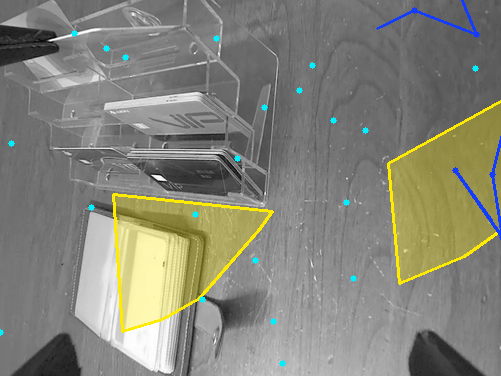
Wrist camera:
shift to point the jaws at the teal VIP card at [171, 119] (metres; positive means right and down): [-0.044, -0.010]
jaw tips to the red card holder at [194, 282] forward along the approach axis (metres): 0.131
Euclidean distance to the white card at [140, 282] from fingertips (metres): 0.202
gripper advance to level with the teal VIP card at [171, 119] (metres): 0.144
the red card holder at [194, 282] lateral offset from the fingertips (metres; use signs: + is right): -0.035
